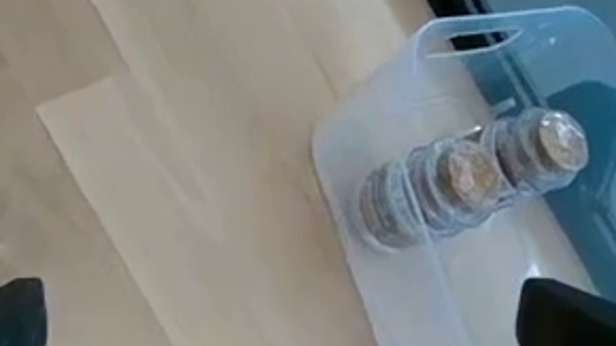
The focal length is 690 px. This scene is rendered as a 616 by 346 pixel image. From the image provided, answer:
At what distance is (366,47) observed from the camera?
0.37 meters

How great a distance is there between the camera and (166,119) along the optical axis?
0.954 feet

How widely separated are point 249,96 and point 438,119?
0.385ft

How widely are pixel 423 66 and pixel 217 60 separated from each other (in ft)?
0.42

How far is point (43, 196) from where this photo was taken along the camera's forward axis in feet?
0.82

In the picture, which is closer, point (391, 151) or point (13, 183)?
point (13, 183)

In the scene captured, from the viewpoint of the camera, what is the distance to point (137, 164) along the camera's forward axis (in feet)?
0.91

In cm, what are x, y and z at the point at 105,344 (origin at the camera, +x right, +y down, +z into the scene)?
(-7.6, 6.4, 24.6)

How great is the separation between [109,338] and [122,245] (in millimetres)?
37

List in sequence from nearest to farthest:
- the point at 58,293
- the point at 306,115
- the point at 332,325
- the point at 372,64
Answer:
the point at 58,293, the point at 332,325, the point at 306,115, the point at 372,64

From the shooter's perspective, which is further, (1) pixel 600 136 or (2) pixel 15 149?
(1) pixel 600 136

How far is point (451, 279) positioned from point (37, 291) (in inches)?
11.09

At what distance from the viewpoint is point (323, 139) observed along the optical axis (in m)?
0.33

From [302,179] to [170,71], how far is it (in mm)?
78

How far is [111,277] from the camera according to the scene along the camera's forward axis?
255mm

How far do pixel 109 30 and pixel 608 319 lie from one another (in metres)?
0.24

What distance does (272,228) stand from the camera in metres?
0.30

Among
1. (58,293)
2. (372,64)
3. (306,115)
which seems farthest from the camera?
(372,64)

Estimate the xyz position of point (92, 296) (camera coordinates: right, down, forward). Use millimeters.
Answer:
(-81, 46, 249)

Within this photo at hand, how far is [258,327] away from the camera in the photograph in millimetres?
284

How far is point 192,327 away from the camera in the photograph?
0.27 m

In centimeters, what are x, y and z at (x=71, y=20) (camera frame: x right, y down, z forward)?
(-10.0, -6.4, 28.0)
